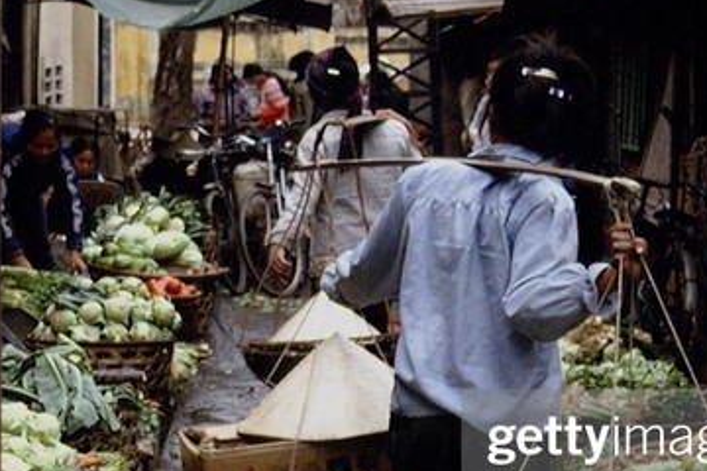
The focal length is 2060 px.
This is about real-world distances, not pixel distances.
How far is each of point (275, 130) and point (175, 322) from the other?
36.4 feet

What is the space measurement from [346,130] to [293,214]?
0.60 meters

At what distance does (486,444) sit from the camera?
632 cm

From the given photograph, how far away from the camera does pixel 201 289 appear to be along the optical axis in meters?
16.4

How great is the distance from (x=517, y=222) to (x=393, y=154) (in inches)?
221

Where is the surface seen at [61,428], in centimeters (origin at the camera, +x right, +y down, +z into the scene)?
(-125, 83, 899)

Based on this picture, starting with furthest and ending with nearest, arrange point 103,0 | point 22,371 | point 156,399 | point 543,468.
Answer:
1. point 103,0
2. point 156,399
3. point 22,371
4. point 543,468

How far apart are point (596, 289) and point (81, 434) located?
3.62 m

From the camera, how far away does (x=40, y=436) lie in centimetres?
833

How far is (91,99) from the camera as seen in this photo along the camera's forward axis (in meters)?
34.8

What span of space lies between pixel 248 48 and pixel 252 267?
113 feet

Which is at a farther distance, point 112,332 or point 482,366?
point 112,332

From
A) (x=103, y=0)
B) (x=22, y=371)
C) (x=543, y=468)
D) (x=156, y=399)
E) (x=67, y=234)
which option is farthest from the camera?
(x=103, y=0)

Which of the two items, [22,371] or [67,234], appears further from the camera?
[67,234]

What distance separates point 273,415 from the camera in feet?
21.7

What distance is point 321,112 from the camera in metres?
13.5

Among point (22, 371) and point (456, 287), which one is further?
point (22, 371)

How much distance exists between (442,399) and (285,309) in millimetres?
13284

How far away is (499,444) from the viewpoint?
6.28 metres

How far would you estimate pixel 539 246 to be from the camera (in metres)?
6.32

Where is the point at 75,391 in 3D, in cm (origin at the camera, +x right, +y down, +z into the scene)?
(-123, 70, 928)

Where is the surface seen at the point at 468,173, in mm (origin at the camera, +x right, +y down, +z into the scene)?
(363, -196, 6509)

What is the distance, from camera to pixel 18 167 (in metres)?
14.2
